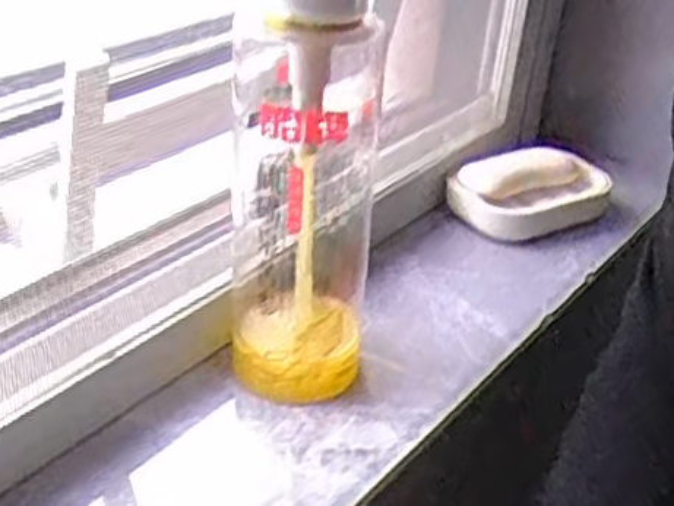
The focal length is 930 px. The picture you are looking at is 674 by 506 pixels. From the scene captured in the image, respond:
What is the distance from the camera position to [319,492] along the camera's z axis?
1.303 ft

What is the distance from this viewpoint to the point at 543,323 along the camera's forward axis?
0.509 metres

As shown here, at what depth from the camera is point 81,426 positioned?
408 mm

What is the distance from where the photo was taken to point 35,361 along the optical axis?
38.9 centimetres

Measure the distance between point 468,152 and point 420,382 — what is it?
0.197 m

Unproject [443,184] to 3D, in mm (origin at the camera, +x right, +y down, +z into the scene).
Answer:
(69, -44, 599)

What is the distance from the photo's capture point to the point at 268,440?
430 millimetres

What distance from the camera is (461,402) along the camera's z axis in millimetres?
455

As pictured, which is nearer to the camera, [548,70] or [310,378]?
[310,378]

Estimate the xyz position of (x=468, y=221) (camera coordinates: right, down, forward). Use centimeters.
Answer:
(8.0, -1.9, 56.6)

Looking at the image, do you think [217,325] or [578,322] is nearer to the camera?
[217,325]

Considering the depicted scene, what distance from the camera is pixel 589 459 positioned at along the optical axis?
1.395 feet

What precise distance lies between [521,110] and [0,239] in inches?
13.93

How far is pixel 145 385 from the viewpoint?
433 mm

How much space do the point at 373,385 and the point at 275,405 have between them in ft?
0.160

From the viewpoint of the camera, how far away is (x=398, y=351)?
1.564 ft

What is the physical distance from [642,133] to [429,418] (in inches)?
12.09

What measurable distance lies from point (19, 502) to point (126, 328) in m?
0.084

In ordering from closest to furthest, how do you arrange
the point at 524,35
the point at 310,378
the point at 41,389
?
1. the point at 41,389
2. the point at 310,378
3. the point at 524,35

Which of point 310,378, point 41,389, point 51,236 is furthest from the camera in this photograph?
point 51,236

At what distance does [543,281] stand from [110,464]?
0.861ft

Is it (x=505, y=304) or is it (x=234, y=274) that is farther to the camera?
(x=505, y=304)

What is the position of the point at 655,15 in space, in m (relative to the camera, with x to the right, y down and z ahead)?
(0.217, -0.162, 0.629)
